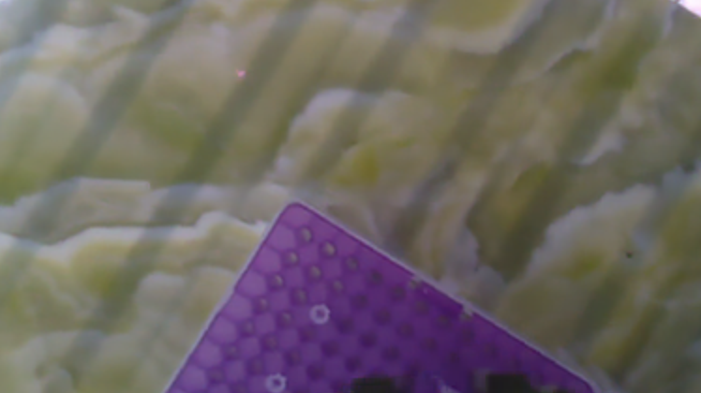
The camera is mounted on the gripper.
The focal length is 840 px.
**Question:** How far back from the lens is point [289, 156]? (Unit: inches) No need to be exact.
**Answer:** 13 in

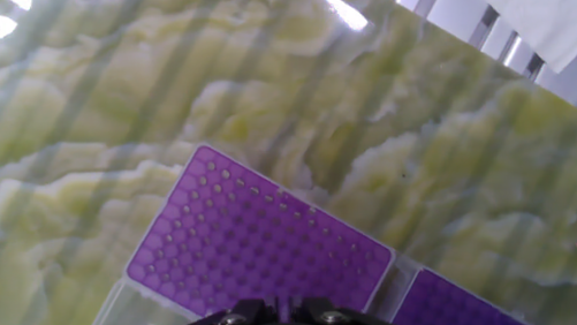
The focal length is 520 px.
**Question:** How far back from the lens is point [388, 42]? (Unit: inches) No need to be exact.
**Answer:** 13 in

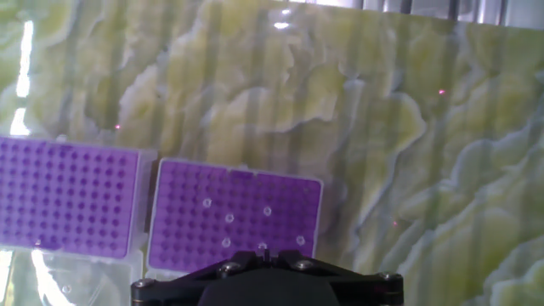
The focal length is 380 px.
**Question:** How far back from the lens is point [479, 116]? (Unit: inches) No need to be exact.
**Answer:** 13 in

